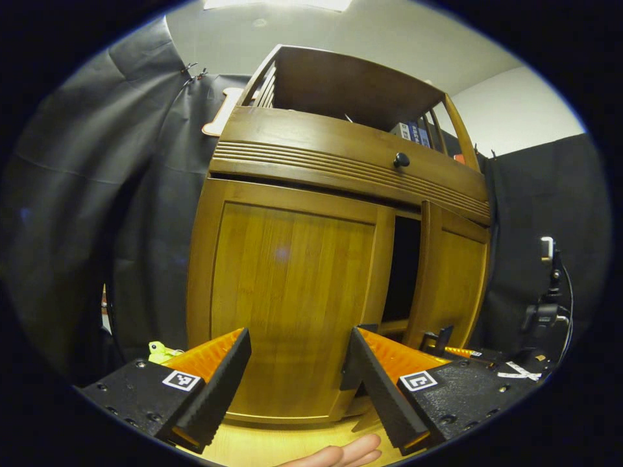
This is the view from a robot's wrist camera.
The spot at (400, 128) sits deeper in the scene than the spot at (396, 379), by 47.1 centimeters.
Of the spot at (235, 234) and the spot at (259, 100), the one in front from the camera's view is the spot at (235, 234).
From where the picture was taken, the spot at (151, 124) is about 42.5 centimeters away.
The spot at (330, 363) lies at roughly 24.8 centimeters from the camera.
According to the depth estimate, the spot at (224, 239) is 23.4 centimeters from the camera.
